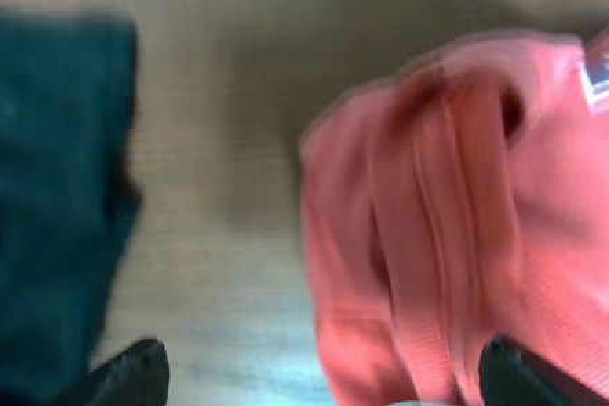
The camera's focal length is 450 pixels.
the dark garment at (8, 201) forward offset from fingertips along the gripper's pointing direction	87 mm.
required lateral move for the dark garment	Left.
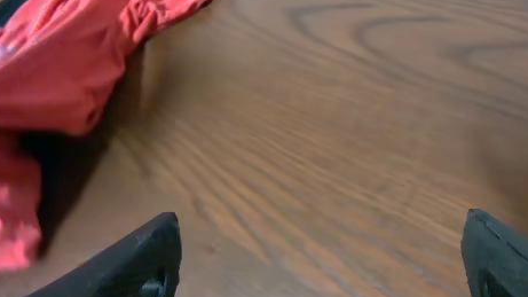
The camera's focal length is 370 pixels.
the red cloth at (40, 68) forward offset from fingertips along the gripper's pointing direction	289 mm.
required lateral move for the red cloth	Left.
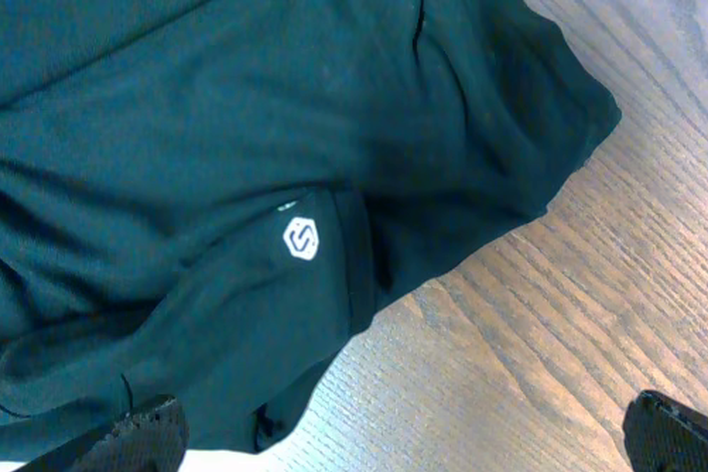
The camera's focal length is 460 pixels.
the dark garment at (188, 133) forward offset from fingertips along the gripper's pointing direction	165 mm.
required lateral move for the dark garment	Left.
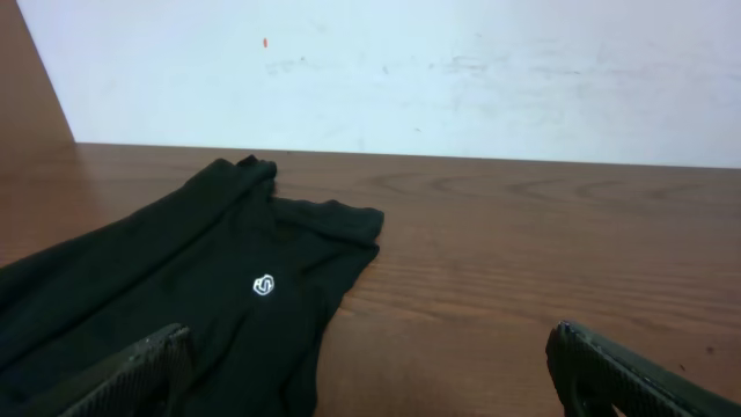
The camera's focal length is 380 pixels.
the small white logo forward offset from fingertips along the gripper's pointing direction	173 mm.
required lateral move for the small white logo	Left.
